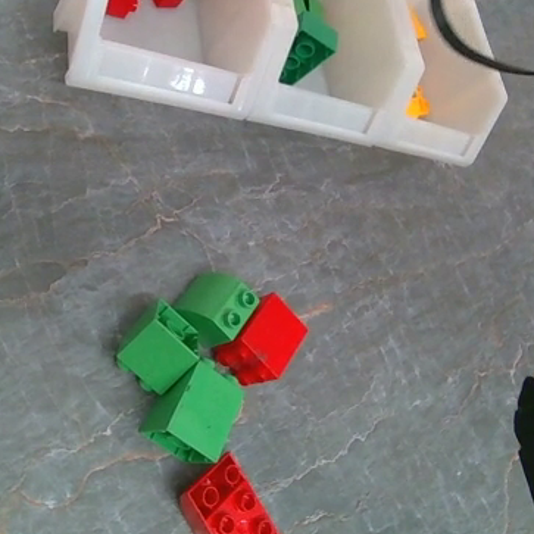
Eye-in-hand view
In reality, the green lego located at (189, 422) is 36 mm wide.
